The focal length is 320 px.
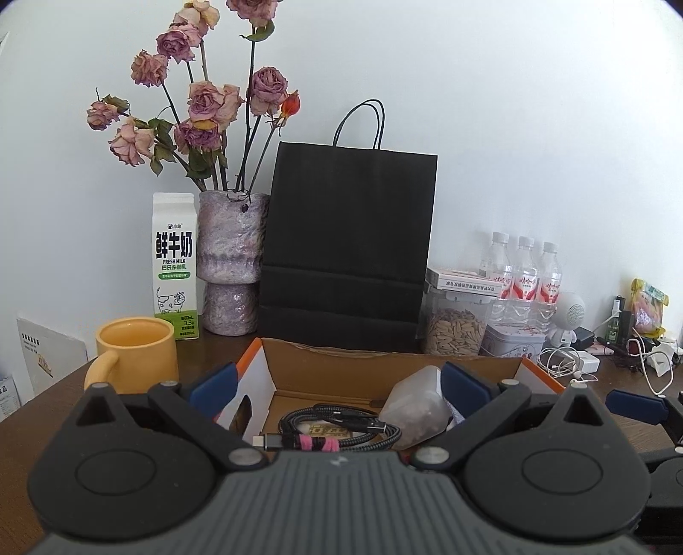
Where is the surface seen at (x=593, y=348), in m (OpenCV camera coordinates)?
(0.583, 0.144, 0.550)

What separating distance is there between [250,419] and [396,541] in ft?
0.843

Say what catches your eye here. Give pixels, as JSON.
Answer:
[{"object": "coiled cable", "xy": [337, 429]}]

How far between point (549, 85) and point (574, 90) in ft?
0.274

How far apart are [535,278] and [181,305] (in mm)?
639

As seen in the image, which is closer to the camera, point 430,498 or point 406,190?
point 430,498

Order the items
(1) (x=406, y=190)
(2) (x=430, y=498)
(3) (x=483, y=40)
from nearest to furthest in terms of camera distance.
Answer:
(2) (x=430, y=498) < (1) (x=406, y=190) < (3) (x=483, y=40)

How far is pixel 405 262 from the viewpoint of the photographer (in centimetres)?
47.4

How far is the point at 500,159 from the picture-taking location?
0.545 m

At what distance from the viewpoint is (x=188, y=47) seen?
0.995 feet

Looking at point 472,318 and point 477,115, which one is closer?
point 472,318

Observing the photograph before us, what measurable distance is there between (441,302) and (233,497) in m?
0.475

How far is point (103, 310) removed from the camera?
0.636 meters

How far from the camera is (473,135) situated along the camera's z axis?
0.540 m

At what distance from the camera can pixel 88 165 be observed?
1.878 ft

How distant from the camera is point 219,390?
11.5cm

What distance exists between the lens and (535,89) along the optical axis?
1.666 ft

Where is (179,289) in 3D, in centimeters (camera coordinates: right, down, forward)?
(-24.8, 0.7, 45.0)
